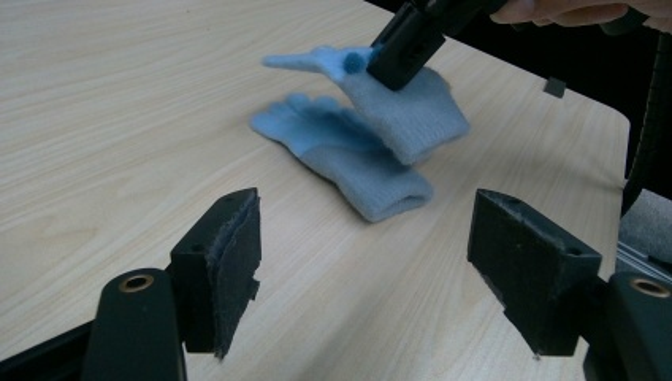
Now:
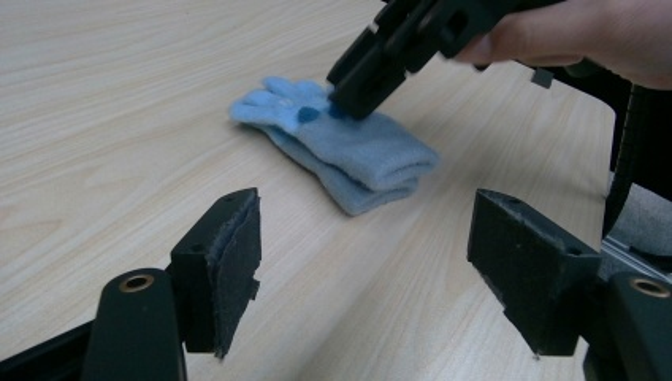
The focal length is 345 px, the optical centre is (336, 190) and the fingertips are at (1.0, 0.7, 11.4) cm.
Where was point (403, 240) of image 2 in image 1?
[419, 248]
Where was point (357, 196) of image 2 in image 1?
[376, 201]
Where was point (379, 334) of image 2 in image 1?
[398, 339]
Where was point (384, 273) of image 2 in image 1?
[401, 281]
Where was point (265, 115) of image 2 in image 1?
[285, 126]
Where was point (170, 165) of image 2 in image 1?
[196, 176]
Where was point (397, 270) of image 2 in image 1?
[414, 278]
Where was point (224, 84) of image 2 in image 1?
[245, 98]
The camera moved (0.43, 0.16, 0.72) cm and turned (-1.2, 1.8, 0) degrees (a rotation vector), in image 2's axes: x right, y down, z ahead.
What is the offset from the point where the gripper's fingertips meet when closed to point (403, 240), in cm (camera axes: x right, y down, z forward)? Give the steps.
Match in image 1: (419, 248)
Lens distortion: small
Corrected for the turn = (419, 248) rotated by (1.2, -1.8, 0) degrees = (407, 240)
Shift in x = 407 − 403 = 4 px, too small to triangulate
Estimated depth ≈ 19.2 cm
Right of the camera = (x − centre x) × depth / focal length = (403 − 336) × 19.2 / 345 = 3.7 cm
Down from the camera = (y − centre y) × depth / focal length = (240 − 190) × 19.2 / 345 = 2.8 cm
Offset = (right, down, depth) − fingertips = (3.7, 2.8, 19.2) − (1.0, 0.7, 11.4) = (2.7, 2.1, 7.8) cm
Between the fingers? no
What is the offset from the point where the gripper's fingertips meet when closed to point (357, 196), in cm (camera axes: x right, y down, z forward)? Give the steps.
Match in image 1: (376, 201)
Lens distortion: small
Corrected for the turn = (376, 201) rotated by (1.2, -1.8, 0) degrees = (365, 194)
Shift in x = 365 − 357 = 8 px, too small to triangulate
Estimated depth ≈ 18.6 cm
Right of the camera = (x − centre x) × depth / focal length = (357 − 336) × 18.6 / 345 = 1.1 cm
Down from the camera = (y − centre y) × depth / focal length = (196 − 190) × 18.6 / 345 = 0.3 cm
Offset = (right, down, depth) − fingertips = (1.1, 0.3, 18.6) − (1.0, 0.7, 11.4) = (0.1, -0.4, 7.2) cm
Between the fingers? no
